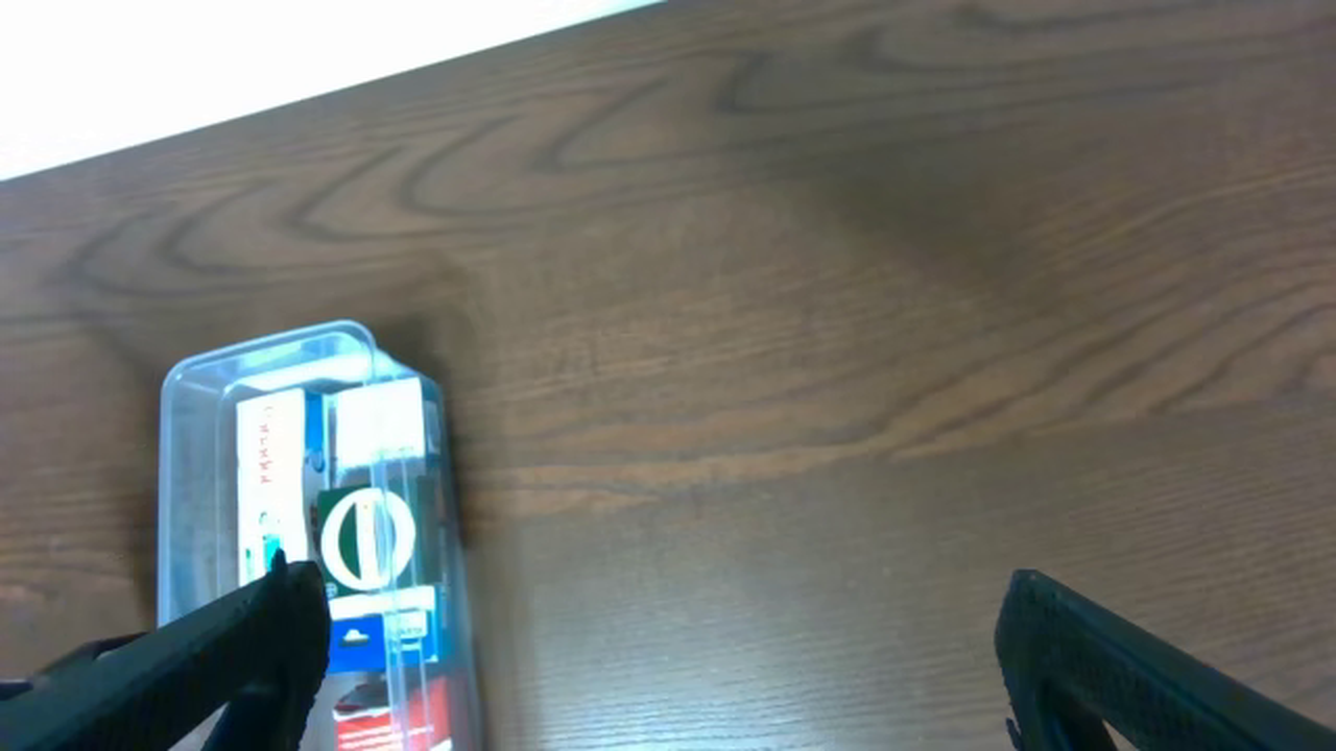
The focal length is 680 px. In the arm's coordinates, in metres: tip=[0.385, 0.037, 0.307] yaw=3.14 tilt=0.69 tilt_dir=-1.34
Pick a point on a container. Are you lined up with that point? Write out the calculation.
Container: at (303, 459)
Spot straight below the gripper: (766, 559)
Error right in the picture: about -0.264 m
Error up in the picture: about 0.054 m
Picture right, in the arm's axes = (cos(yaw), sin(yaw)) = (cos(3.14), sin(3.14)) = (-1.000, 0.002)
Picture up, in the arm's axes = (-sin(yaw), cos(yaw)) = (-0.002, -1.000)
Move = error right * picture right + error up * picture up = -0.264 * (-1.000, 0.002) + 0.054 * (-0.002, -1.000) = (0.264, -0.055) m
New position = tip + move = (0.385, 0.037) + (0.264, -0.055) = (0.649, -0.018) m
Distance to move = sqrt(0.264^2 + (-0.055)^2) = 0.270 m
Lined up (within 0.02 m)? 0.270 >= 0.02, so no
